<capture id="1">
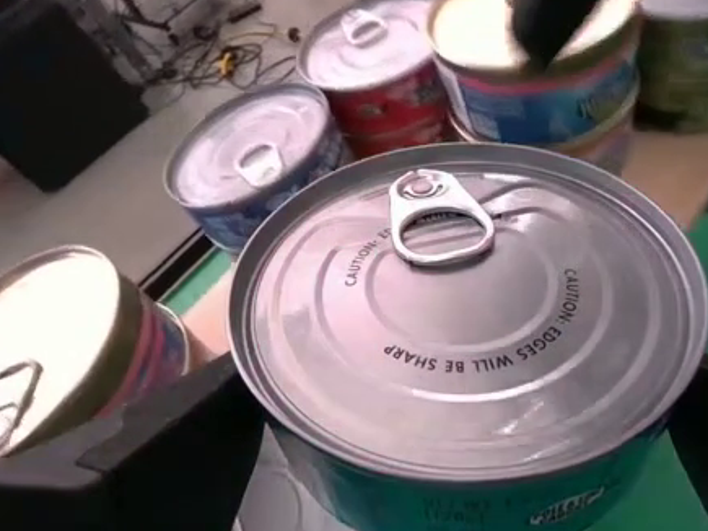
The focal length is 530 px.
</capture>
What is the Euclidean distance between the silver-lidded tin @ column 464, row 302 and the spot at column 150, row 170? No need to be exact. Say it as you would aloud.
two hundred forty-six centimetres

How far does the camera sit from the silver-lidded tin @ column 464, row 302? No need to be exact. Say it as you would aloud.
nine centimetres

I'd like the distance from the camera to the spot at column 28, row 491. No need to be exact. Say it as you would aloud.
five centimetres

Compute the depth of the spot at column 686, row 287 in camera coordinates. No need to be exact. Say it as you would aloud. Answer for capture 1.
eight centimetres

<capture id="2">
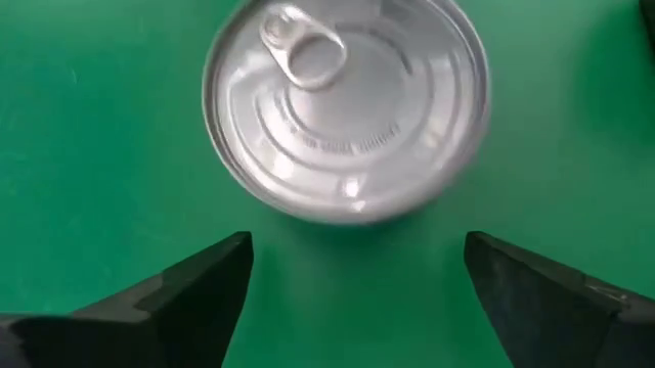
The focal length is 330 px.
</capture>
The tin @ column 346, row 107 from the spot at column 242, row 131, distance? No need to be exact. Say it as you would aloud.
three centimetres

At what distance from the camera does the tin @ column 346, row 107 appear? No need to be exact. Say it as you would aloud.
nine centimetres

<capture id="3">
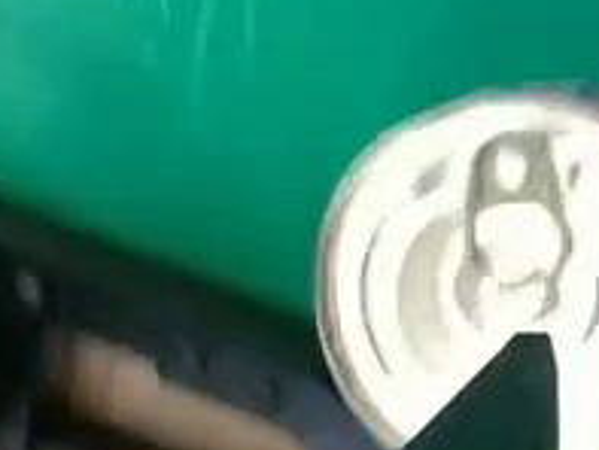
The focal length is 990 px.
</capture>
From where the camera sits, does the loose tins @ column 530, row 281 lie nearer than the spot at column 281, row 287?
yes

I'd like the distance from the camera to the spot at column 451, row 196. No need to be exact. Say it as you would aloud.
seventeen centimetres

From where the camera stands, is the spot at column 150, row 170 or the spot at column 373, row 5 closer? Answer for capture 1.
the spot at column 373, row 5

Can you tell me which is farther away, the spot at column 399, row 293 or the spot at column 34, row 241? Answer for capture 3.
the spot at column 34, row 241

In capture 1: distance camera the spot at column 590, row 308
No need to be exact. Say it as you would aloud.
eight centimetres

